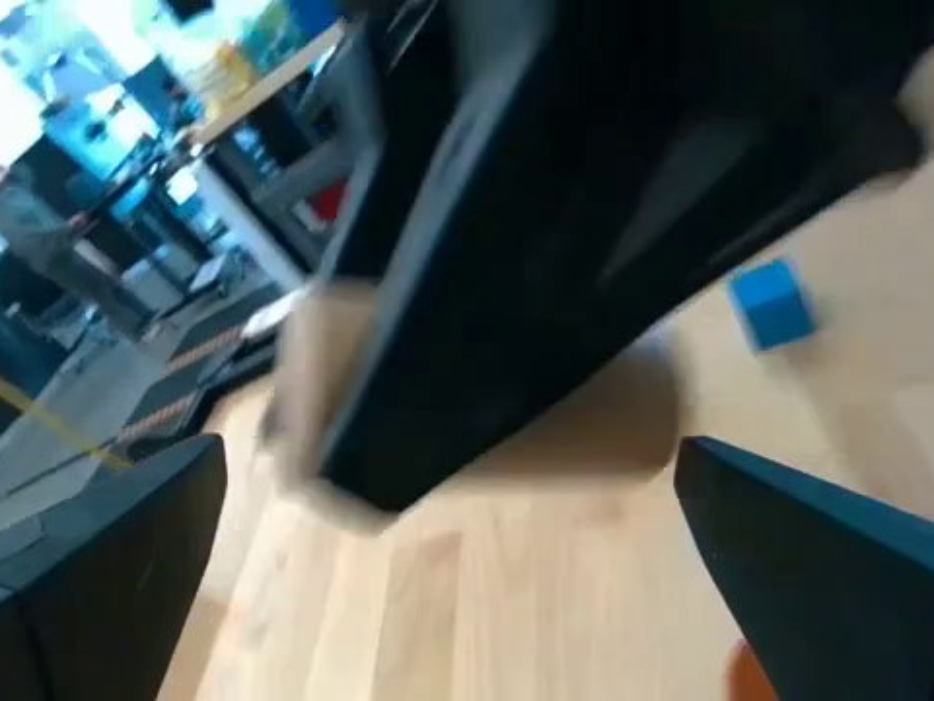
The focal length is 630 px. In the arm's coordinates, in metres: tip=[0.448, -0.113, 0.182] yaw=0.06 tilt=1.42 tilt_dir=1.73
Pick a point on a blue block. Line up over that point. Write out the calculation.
Blue block: pixel (771, 308)
Where the gripper would land: (462, 466)
Gap right in the image ≈ 0.109 m
Gap up in the image ≈ 0.198 m
Image right, in the arm's axes = (cos(yaw), sin(yaw)) = (cos(0.06), sin(0.06)) = (0.998, 0.060)
Image up, in the arm's axes = (-sin(yaw), cos(yaw)) = (-0.060, 0.998)
Move = gap right × image right + gap up × image up = 0.109 × (0.998, 0.060) + 0.198 × (-0.060, 0.998) = (0.097, 0.204) m
New position = tip + move = (0.448, -0.113) + (0.097, 0.204) = (0.545, 0.091) m
Distance to move = √(0.097² + 0.204²) = 0.226 m
Lined up before the move (within 0.02 m)? 0.226 ≥ 0.02, so no
